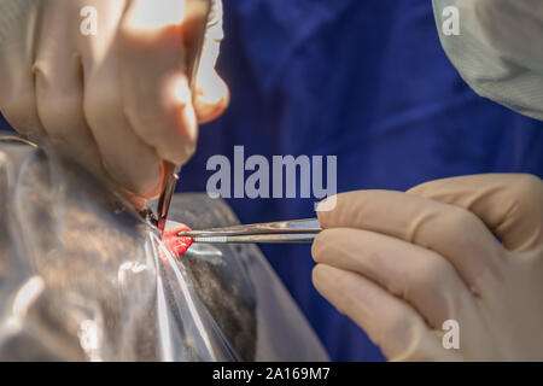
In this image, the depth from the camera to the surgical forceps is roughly 10 in.
